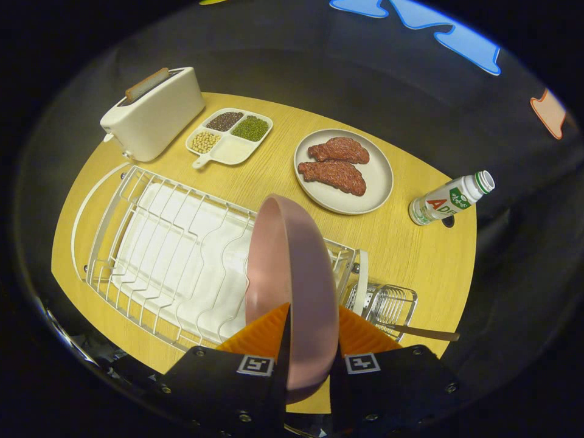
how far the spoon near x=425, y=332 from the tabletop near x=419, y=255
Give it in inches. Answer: 8.4 in
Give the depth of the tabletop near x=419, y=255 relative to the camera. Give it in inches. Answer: 13.3 in
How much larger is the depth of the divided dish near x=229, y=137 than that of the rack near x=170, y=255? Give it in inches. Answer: 3.6 in
